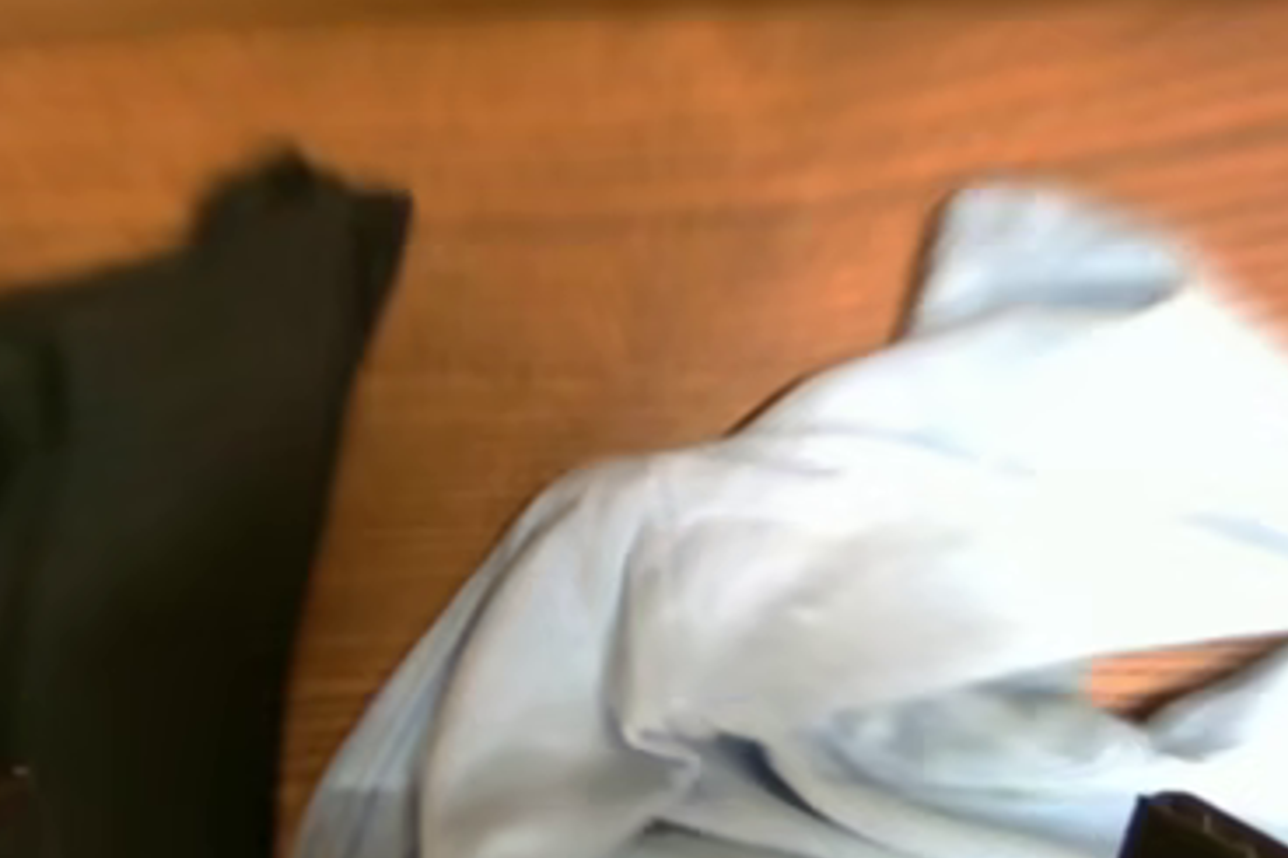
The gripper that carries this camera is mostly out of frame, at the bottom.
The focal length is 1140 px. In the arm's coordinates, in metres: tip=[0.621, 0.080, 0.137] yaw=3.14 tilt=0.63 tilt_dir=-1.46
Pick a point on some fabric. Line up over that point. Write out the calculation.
Fabric: at (722, 800)
Where the gripper would land: (636, 722)
Offset right in the picture ≈ 0.016 m
Offset up in the picture ≈ -0.015 m
Picture right, in the arm's axes = (cos(yaw), sin(yaw)) = (cos(3.14), sin(3.14)) = (-1.000, 0.002)
Picture up, in the arm's axes = (-sin(yaw), cos(yaw)) = (-0.002, -1.000)
Move = offset right × picture right + offset up × picture up = 0.016 × (-1.000, 0.002) + (-0.015) × (-0.002, -1.000) = (-0.016, 0.015) m
Target = tip + move = (0.621, 0.080) + (-0.016, 0.015) = (0.605, 0.095) m
Length of the move = √((-0.016)² + 0.015²) = 0.022 m
Lined up before the move (within 0.02 m)? 0.022 ≥ 0.02, so no
